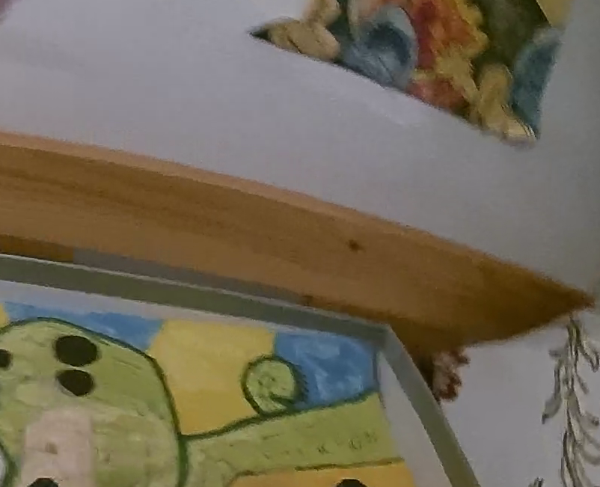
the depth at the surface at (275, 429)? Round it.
about 27 cm

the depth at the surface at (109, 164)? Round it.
about 27 cm

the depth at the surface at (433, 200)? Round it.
about 41 cm

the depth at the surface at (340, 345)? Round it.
about 33 cm

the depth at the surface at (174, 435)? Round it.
about 24 cm

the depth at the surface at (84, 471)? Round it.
about 16 cm

